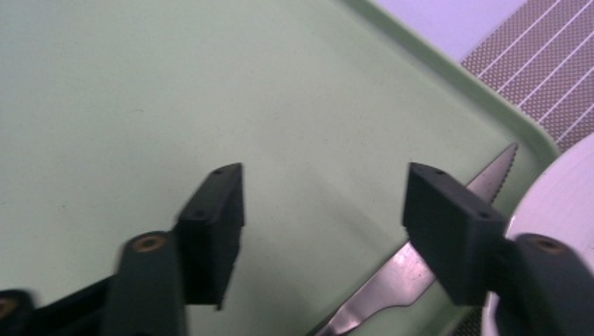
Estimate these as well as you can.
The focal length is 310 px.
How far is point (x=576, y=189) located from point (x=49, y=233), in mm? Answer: 254 mm
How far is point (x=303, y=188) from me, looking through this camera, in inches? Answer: 6.4 in
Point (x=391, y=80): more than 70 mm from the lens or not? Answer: Yes
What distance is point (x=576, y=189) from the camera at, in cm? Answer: 11.8 cm
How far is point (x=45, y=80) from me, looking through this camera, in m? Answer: 0.195 m
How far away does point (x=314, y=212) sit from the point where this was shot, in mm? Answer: 158 mm
